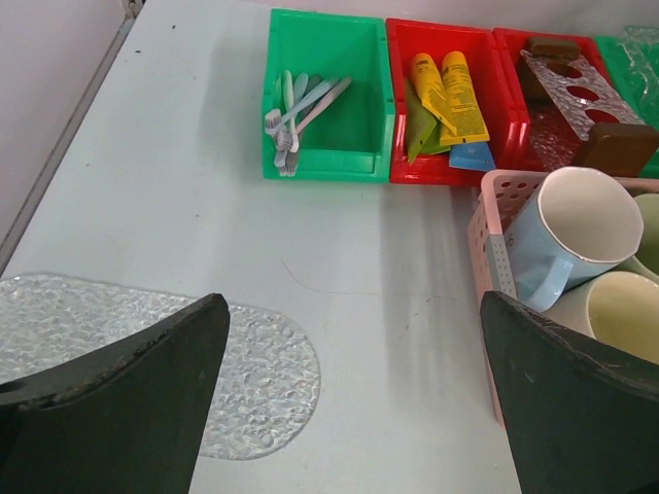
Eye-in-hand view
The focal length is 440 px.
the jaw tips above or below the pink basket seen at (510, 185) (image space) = below
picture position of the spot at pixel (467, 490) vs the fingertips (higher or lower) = lower
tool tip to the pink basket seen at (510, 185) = 29 cm
